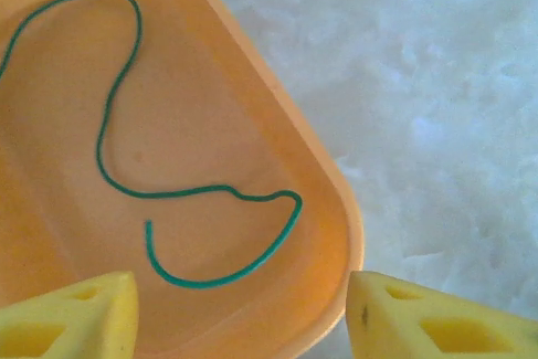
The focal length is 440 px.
From the end effector fingertips to the orange tray at (218, 81) it is 17.8 cm.
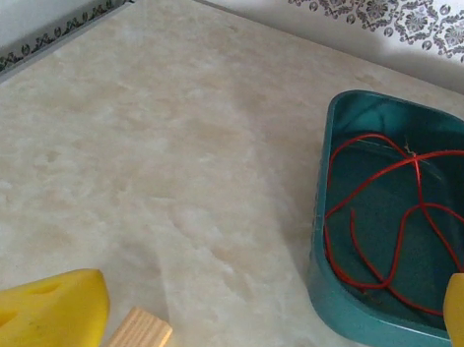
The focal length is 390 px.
From the end effector fingertips to the tray at (359, 310) it is 15.3 cm.
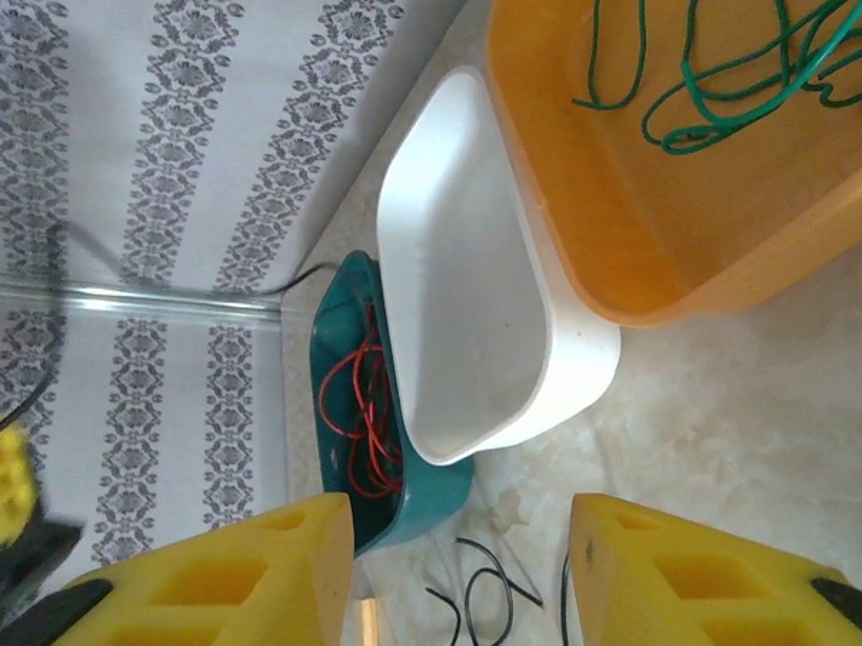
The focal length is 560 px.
From the end effector fingertips to the teal tray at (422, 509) it is 31.4 cm.
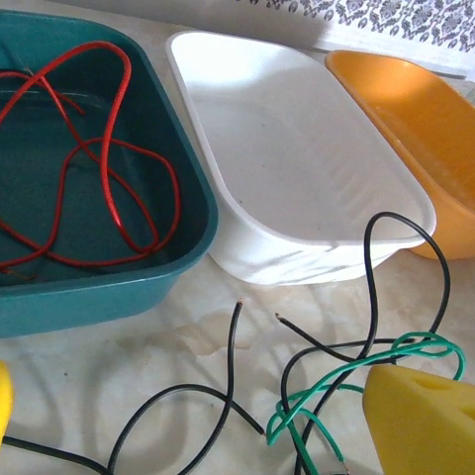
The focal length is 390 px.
From the end effector fingertips to the teal tray at (43, 302) it is 9.2 cm.
